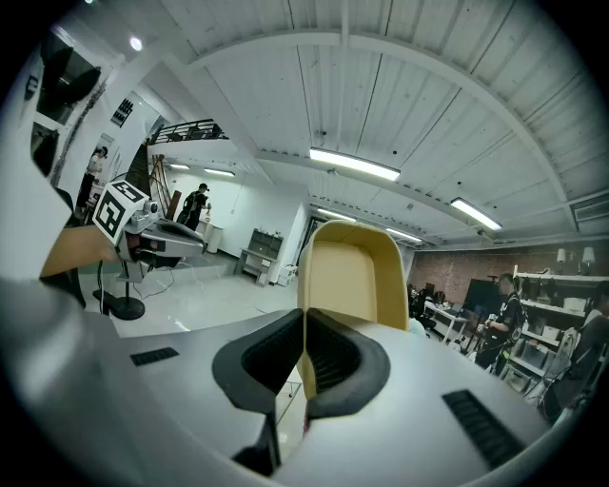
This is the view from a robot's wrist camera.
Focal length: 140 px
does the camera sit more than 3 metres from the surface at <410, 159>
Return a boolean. False
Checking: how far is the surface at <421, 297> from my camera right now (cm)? 306.0
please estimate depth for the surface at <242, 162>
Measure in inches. 142.9
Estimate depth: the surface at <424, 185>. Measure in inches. 80.3
